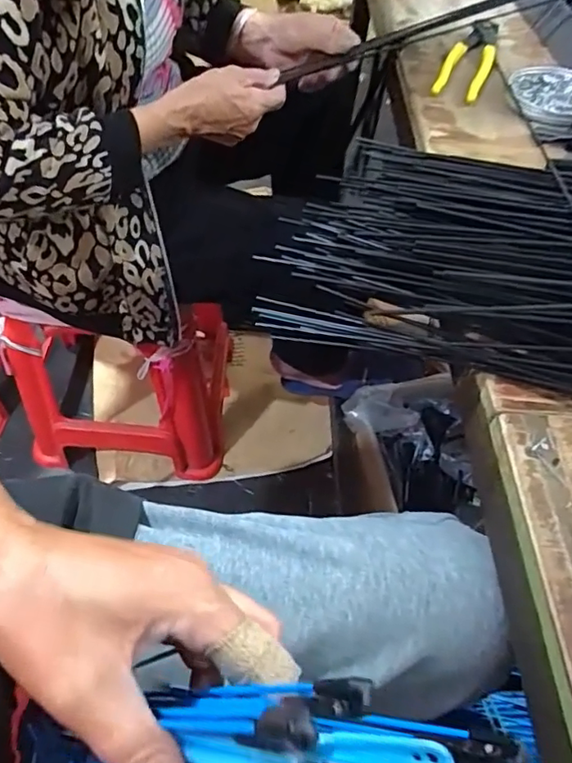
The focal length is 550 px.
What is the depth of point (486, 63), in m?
0.589
